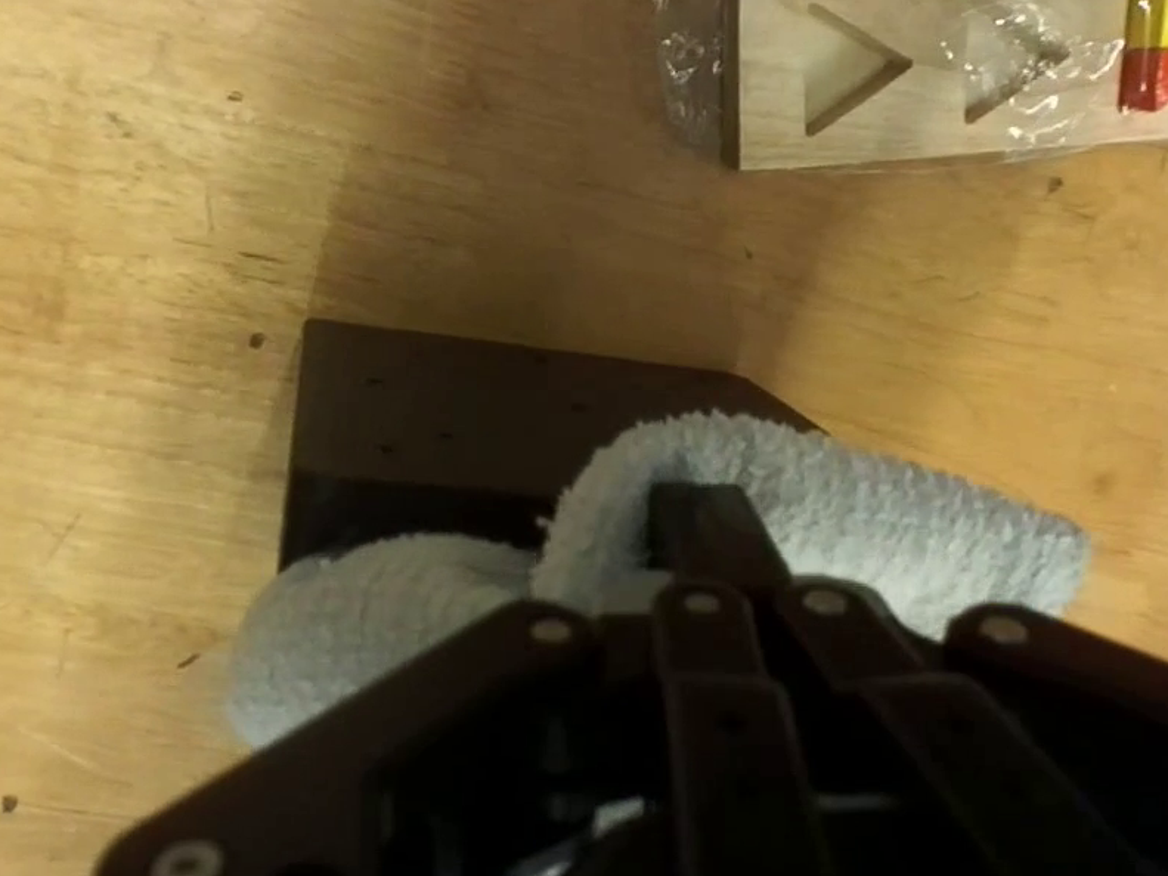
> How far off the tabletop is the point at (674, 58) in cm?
1.7
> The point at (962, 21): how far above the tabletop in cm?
1.6
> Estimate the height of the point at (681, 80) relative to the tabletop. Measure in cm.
1.6
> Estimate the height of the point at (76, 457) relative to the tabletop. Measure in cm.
0.0
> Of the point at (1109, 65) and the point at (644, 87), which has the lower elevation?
point at (644, 87)
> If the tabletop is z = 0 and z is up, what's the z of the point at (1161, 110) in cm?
2.7
